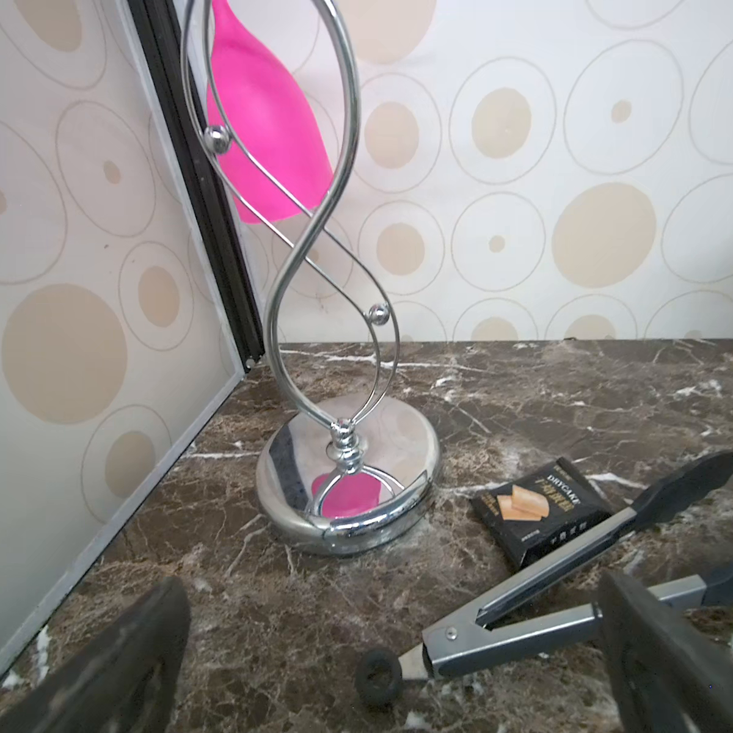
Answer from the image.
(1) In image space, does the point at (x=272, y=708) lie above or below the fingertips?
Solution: In the image, the point at (x=272, y=708) is below the fingertips.
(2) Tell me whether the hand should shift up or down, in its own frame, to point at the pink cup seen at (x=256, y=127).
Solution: In the gripper's own frame, pointing straight at the pink cup seen at (x=256, y=127) requires the gripper to move up.
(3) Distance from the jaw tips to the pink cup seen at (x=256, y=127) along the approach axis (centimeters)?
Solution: Only counting the approach direction, the pink cup seen at (x=256, y=127) is forward of the fingertip plane by 25.4 centimeters.
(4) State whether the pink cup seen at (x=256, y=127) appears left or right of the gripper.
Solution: The pink cup seen at (x=256, y=127) lies to the gripper's left.
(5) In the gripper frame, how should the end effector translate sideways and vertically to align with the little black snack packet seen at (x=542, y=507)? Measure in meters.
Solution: In the gripper frame, pointing the fingers straight at the little black snack packet seen at (x=542, y=507) calls for a shift of 0.096 meters right and 0.106 meters down.
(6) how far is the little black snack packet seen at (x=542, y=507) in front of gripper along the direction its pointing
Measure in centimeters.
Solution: The fingertips would draw level with the little black snack packet seen at (x=542, y=507) after a forward move of 13.4 centimeters.
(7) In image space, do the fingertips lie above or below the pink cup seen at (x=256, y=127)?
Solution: The fingertips appear below the pink cup seen at (x=256, y=127) in the image.
